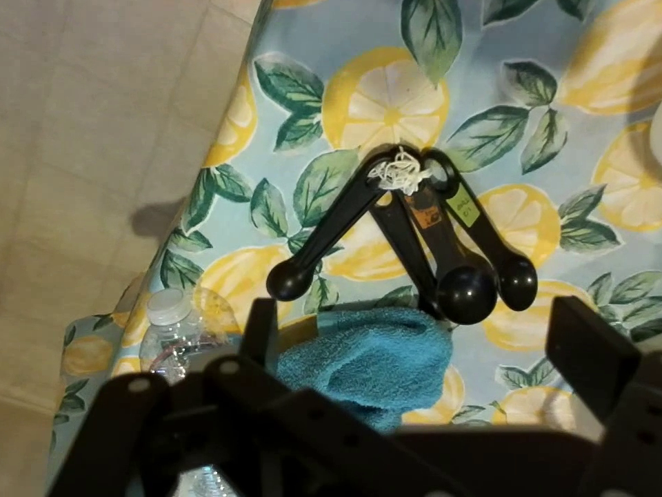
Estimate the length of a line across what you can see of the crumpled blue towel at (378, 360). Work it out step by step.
True size ≈ 10.3 cm
Edges: (318, 331), (442, 391)
Size in the image = √((442 − 318)² + (391 − 331)²) = 138 px
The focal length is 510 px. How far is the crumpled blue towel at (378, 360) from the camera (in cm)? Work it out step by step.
Distance = focal length × true size ÷ size in the image = 510 × 10.3 ÷ 138 = 38.1 cm
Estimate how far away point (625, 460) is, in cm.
7.7
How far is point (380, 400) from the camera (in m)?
0.363
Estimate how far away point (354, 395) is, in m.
0.358
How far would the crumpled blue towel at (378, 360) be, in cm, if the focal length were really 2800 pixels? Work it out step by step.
Distance = focal length × true size ÷ size in the image = 2800 × 10.3 ÷ 138 = 209.0 cm
